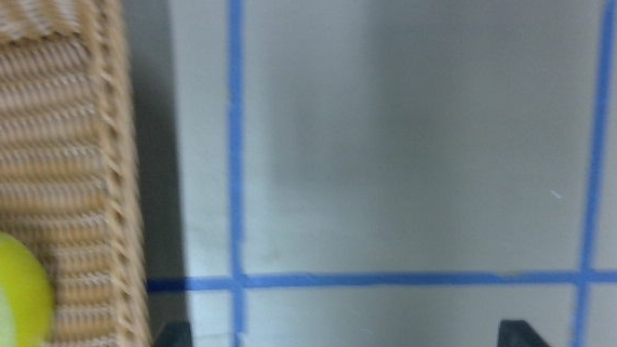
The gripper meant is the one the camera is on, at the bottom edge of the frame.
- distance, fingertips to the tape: 249mm
